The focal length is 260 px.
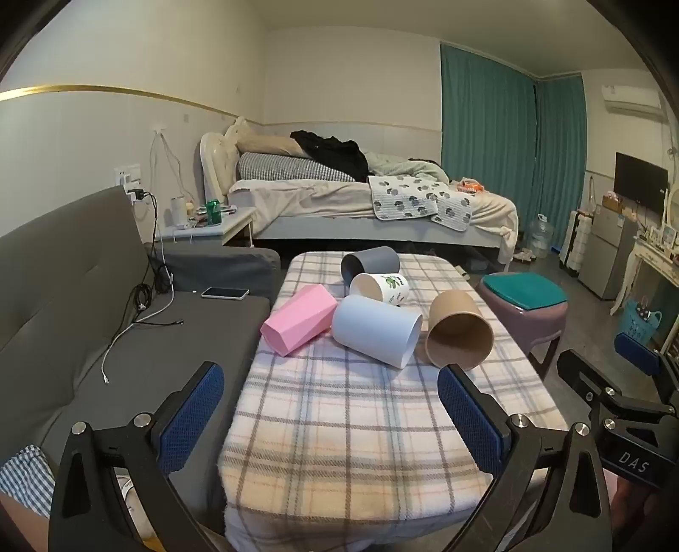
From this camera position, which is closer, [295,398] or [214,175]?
[295,398]

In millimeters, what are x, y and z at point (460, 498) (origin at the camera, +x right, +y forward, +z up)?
(115, 154, -182)

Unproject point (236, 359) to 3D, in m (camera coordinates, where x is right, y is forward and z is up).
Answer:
(-0.228, 0.599, -0.167)

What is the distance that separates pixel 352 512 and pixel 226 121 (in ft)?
7.329

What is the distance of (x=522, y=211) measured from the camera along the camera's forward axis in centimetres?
280.6

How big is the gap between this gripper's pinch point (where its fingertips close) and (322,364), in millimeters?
197

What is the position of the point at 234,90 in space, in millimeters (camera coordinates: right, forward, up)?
(-801, 1609, 1687)

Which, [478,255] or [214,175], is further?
[478,255]

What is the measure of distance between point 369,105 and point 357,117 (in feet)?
0.691

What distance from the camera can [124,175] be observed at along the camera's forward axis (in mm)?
723

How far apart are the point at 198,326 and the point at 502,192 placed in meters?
3.642

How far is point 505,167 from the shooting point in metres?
2.563

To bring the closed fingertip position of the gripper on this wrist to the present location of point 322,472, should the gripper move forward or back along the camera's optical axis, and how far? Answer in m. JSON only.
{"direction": "forward", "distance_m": 0.061}

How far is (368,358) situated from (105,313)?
767mm

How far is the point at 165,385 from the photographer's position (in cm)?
49.5

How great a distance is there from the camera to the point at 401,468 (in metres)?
0.192

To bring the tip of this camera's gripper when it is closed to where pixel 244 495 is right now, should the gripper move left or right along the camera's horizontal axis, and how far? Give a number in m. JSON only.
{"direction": "left", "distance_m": 0.073}

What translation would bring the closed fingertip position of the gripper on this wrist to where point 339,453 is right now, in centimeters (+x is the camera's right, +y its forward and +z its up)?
(0.9, 7.9, -11.6)

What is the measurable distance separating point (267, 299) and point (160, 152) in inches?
36.92

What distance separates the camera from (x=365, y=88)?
2.256 m

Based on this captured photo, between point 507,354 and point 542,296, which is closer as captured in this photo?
point 507,354

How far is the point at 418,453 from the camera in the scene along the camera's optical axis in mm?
205

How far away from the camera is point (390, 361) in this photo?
0.295 metres

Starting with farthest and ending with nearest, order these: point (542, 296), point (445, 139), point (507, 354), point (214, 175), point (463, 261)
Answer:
point (445, 139)
point (463, 261)
point (214, 175)
point (542, 296)
point (507, 354)

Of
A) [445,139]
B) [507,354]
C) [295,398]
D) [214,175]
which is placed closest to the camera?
[295,398]

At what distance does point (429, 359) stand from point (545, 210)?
386.2cm

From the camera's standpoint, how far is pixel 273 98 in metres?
2.305
